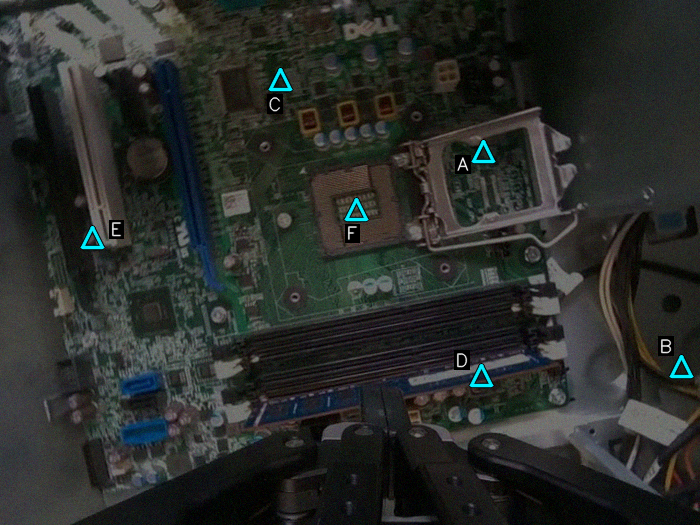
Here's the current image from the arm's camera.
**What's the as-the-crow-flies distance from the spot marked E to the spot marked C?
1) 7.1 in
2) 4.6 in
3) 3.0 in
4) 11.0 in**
2

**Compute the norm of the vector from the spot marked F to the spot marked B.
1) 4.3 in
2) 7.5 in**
2

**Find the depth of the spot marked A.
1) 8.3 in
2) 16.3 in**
1

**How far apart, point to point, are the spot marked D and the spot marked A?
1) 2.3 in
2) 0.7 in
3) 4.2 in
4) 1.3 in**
3

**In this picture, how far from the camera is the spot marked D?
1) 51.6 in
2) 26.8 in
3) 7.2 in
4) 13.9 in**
3

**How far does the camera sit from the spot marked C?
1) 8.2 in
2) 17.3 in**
1

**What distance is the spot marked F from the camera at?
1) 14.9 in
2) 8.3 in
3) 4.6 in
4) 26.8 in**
2

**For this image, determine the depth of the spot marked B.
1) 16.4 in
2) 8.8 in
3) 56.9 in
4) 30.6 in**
2

